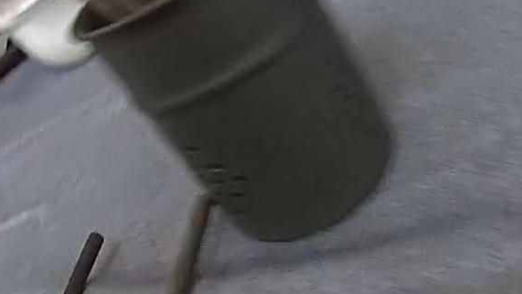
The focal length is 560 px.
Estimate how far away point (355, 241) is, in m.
0.185
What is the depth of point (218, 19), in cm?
14.5
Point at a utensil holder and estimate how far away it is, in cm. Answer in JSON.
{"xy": [236, 58], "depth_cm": 15.2}
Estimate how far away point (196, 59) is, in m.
0.150
